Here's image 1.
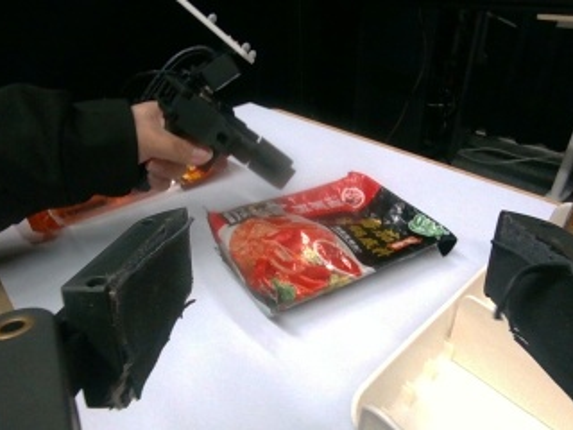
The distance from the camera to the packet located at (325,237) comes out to 34.8 centimetres.
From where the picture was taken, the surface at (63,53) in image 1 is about 104.3 centimetres away.
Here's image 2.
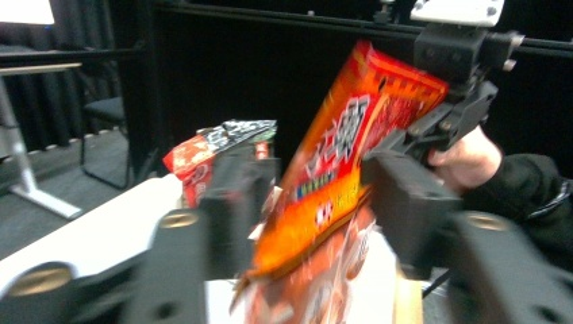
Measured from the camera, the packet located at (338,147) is 14.9 centimetres away.
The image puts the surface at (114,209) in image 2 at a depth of 53.3 centimetres.
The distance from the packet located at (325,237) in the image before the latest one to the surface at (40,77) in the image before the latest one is 102.5 centimetres.
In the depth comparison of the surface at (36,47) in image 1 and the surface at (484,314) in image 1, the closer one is the surface at (484,314) in image 1.
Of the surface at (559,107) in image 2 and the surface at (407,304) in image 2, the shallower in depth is the surface at (407,304) in image 2.
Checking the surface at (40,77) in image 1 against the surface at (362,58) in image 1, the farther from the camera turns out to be the surface at (362,58) in image 1.
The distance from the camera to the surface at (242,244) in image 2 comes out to 8.2 centimetres.
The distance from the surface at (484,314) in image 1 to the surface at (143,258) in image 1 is 22.9 centimetres.
